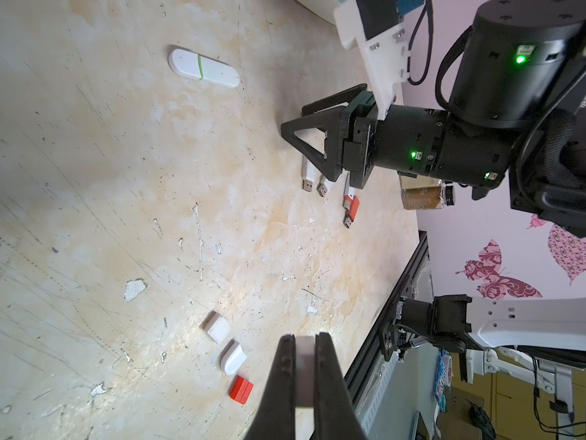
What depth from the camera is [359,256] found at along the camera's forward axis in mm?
417

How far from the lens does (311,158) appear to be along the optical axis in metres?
0.257

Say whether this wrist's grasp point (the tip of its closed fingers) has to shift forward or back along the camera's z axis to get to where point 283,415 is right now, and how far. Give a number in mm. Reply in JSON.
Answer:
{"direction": "back", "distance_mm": 36}

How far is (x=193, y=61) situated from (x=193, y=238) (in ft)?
0.426

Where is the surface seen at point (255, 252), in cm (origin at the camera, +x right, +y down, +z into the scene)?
(-3.7, 2.9, 24.6)

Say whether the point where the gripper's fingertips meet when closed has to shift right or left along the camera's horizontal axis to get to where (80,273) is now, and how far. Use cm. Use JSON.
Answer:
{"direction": "left", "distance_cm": 12.6}

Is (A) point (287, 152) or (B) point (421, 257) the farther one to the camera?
(B) point (421, 257)

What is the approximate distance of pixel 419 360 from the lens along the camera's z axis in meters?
0.659

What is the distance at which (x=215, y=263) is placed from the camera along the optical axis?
8.37 inches

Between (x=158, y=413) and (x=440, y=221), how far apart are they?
0.775 metres

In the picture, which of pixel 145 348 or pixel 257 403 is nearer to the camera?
pixel 145 348

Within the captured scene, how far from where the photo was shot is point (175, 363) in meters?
0.188

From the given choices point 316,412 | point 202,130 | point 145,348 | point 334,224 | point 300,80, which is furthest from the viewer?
point 334,224

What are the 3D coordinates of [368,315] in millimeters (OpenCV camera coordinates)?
(137, 159, 442)

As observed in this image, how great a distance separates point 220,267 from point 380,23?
0.703 feet

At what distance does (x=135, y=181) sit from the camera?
167mm

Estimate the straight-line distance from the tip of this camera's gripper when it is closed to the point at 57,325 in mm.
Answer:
139

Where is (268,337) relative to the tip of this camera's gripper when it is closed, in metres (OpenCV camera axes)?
(-0.028, 0.065, 0.161)

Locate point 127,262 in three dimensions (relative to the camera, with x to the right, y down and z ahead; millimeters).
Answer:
(-107, 26, 164)

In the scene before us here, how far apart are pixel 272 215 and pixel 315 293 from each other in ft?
0.397

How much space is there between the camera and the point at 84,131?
0.483 ft

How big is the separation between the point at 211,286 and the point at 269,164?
0.417ft

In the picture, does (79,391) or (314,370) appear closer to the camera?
(314,370)

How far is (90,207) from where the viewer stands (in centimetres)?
15.0

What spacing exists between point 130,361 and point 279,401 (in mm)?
150

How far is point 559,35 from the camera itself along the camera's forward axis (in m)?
0.133

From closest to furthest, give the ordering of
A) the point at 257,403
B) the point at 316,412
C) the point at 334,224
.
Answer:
the point at 316,412 → the point at 257,403 → the point at 334,224
